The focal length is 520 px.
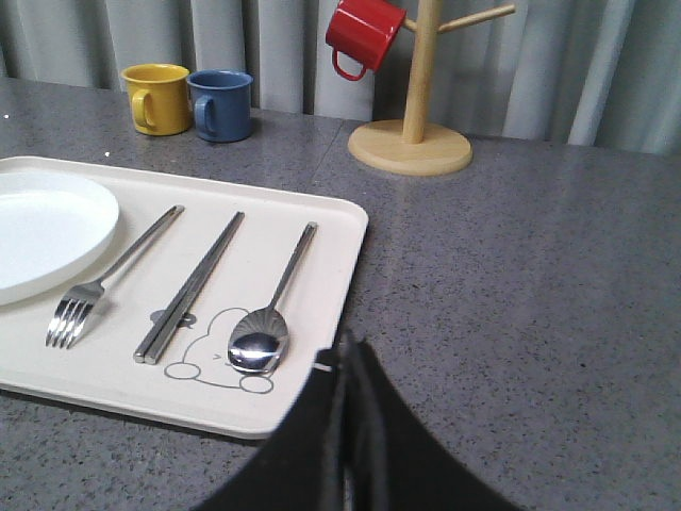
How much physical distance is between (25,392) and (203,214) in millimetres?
215

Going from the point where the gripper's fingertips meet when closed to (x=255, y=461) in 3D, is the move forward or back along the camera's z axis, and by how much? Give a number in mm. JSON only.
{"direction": "back", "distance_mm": 44}

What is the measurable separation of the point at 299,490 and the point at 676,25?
2.388ft

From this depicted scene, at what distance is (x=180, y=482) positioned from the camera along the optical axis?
262mm

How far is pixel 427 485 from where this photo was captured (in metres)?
0.07

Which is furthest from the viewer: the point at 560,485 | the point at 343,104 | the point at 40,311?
the point at 343,104

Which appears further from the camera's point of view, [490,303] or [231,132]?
[231,132]

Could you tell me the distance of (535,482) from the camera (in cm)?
27.2

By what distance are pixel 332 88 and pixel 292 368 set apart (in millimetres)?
489

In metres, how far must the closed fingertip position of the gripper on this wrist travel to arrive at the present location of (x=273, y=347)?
0.22

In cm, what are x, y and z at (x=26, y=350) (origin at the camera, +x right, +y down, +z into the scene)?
(-19.3, 6.7, 32.8)

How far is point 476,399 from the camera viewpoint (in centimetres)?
31.5

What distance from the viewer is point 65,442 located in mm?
277

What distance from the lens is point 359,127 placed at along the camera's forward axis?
27.35 inches

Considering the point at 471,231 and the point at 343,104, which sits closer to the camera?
the point at 471,231

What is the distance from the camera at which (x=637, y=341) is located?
36.8 centimetres

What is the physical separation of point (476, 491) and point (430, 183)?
1.689 ft

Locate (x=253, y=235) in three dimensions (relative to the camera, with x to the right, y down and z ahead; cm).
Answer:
(-7.2, -0.6, 45.3)

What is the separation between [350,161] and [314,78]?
19.3 centimetres

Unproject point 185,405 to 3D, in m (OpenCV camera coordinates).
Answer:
(-0.086, 0.092, 0.299)

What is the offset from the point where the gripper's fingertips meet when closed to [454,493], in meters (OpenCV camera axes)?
(0.011, -0.002, -0.053)

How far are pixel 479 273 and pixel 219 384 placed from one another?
0.23 meters

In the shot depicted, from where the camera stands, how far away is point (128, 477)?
263 millimetres

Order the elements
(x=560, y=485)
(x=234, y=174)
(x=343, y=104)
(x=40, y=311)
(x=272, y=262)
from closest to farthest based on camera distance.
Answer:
1. (x=560, y=485)
2. (x=40, y=311)
3. (x=272, y=262)
4. (x=234, y=174)
5. (x=343, y=104)

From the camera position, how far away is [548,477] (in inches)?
10.84

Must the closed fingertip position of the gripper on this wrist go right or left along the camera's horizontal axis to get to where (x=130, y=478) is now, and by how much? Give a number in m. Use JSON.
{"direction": "left", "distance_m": 0.106}

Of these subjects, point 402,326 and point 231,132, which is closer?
point 402,326
